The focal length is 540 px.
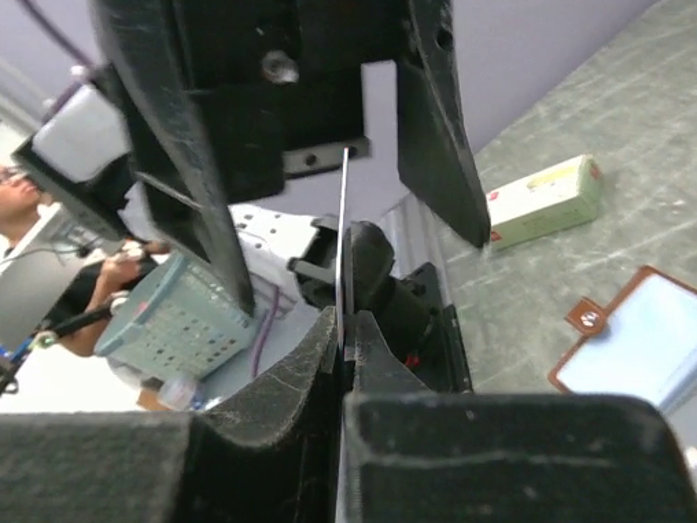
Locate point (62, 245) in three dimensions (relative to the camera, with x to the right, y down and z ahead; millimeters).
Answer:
(-519, -30, 994)

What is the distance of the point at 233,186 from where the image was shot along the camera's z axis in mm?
230

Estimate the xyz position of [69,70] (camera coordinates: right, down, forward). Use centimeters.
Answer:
(-36.4, -24.9, 70.9)

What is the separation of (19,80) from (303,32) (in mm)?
673

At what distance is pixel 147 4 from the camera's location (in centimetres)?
17.1

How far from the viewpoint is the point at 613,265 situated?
41.0cm

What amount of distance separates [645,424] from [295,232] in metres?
0.456

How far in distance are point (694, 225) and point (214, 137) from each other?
0.340 m

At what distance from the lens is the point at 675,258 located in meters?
0.370

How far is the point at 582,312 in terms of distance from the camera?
14.11 inches

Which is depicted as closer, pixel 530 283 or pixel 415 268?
pixel 530 283

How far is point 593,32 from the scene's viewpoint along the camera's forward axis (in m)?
0.641

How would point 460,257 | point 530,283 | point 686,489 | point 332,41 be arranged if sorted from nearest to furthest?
point 686,489
point 332,41
point 530,283
point 460,257

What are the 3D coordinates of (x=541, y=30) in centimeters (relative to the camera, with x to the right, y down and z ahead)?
(23.6, -28.2, 64.4)

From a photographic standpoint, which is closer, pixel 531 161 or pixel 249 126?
pixel 249 126

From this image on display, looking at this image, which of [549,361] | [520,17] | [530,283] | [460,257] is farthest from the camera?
[520,17]

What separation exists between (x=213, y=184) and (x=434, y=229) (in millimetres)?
518

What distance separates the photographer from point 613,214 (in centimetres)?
44.3

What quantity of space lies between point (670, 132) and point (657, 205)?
3.35 inches

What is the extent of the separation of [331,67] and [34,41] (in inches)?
25.51

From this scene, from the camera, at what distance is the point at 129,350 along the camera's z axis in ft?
2.946

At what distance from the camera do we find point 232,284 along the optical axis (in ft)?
0.595

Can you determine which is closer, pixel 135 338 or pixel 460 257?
pixel 460 257
